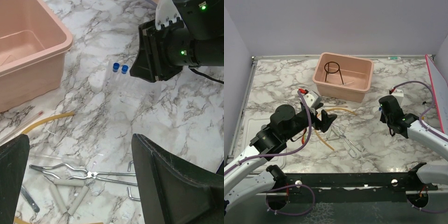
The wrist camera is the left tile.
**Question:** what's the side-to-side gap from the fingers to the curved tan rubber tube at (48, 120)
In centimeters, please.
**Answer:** left 8.4 centimeters

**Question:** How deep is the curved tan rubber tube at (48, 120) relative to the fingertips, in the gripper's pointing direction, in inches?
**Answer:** 7.9 inches

